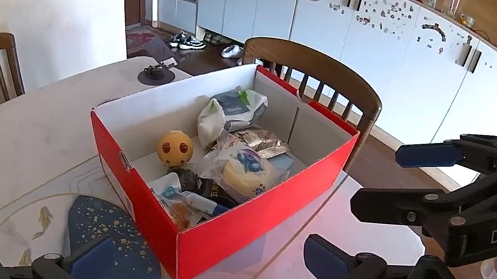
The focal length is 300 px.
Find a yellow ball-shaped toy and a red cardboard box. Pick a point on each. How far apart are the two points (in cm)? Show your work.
Yellow ball-shaped toy: pixel (173, 145), depth ≈ 36.9 cm
Red cardboard box: pixel (128, 125), depth ≈ 39.2 cm
Difference across the image ≈ 7.3 cm
Depth difference = 39.2 - 36.9 = 2.3 cm
Distance = √(difference across the image² + depth difference²) = √(7.3² + 2.3²) = 7.7 cm
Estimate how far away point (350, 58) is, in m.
1.73
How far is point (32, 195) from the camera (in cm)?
37.3
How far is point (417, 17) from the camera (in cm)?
125.4
